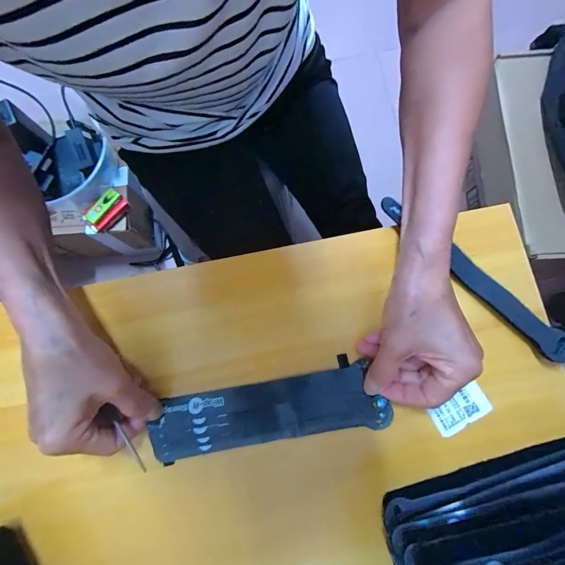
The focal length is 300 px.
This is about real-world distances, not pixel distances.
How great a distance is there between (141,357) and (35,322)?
0.274 ft

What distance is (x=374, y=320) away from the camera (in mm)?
270

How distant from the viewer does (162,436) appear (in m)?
0.25

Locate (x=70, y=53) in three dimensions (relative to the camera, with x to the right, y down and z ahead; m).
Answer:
(-0.151, -0.163, 0.215)

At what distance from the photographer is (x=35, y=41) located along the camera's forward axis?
0.20m

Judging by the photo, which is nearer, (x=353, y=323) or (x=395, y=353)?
(x=395, y=353)

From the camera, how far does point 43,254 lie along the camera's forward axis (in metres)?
0.25

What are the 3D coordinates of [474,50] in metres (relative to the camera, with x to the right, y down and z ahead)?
(0.137, -0.166, 0.216)

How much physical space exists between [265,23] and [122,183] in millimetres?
536

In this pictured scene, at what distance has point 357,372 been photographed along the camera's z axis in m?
0.26

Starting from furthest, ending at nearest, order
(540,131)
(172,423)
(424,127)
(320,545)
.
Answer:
(540,131), (320,545), (172,423), (424,127)

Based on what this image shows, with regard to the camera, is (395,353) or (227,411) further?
(227,411)

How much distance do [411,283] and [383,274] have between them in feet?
0.21

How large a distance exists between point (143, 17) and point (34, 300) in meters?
0.21

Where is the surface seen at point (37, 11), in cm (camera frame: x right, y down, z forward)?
(-15.3, -16.9, 18.9)

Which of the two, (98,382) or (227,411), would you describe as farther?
(227,411)

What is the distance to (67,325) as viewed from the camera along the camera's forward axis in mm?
212

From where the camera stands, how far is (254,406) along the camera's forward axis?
25.9 centimetres

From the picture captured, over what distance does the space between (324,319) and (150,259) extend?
25.62 inches

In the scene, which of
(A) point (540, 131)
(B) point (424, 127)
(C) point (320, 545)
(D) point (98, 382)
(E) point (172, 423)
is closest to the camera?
(D) point (98, 382)

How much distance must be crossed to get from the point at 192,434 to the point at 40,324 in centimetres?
14.1

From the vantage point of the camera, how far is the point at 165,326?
0.27 m

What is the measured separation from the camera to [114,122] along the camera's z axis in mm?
358
